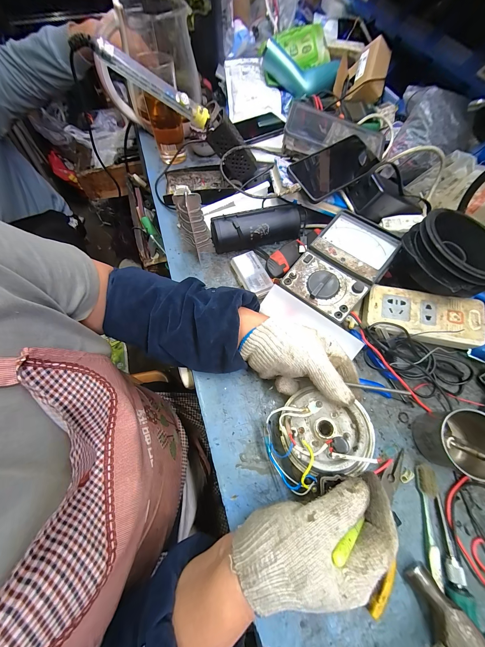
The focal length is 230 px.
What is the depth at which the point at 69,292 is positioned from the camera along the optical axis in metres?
0.253

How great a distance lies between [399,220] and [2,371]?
1.785ft

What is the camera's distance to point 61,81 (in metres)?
0.618

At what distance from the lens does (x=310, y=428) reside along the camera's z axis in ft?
0.876

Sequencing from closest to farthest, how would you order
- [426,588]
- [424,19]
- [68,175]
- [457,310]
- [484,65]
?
[426,588], [457,310], [484,65], [424,19], [68,175]

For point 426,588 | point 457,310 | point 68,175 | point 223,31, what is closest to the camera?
point 426,588

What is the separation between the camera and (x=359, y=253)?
369 mm

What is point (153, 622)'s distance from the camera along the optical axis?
202 millimetres

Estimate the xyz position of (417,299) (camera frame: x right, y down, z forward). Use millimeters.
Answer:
(255, -34, 340)

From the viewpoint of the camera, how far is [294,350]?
24.7 centimetres

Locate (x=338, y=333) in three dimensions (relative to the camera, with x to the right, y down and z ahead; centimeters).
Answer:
(13.5, 1.3, 32.8)

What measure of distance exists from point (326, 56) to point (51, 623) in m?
1.059

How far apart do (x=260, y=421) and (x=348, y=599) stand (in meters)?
0.165

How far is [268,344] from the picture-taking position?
0.852ft

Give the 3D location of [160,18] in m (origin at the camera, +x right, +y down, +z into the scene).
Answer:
(-0.141, -0.527, 0.402)

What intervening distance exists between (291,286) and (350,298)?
0.086 metres

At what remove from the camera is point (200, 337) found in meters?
0.269

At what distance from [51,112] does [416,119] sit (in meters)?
1.854

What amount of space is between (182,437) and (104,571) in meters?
0.223

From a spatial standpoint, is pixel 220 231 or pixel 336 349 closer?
pixel 336 349

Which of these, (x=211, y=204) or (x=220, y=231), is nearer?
(x=220, y=231)

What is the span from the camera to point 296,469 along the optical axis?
263mm

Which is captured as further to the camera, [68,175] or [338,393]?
[68,175]
